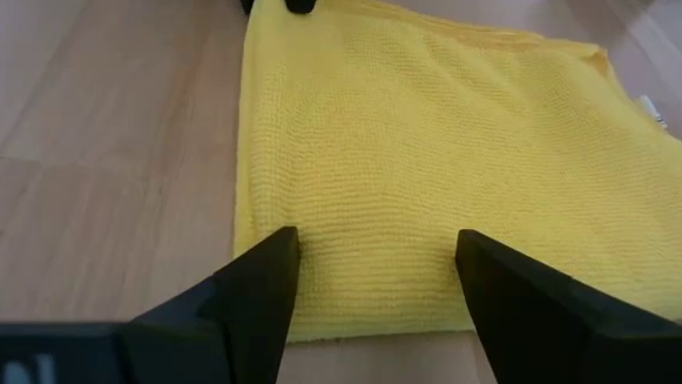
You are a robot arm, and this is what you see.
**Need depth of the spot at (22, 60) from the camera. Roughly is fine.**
~5 in

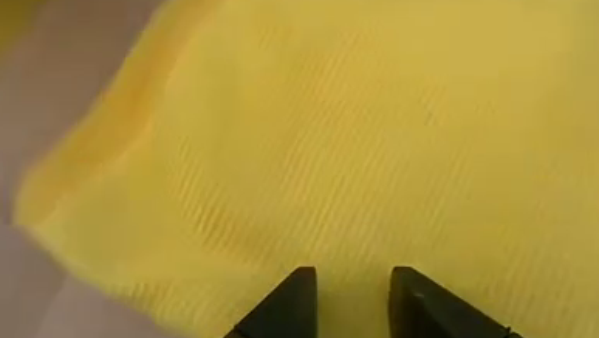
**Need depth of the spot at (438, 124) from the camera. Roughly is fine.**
~5 in

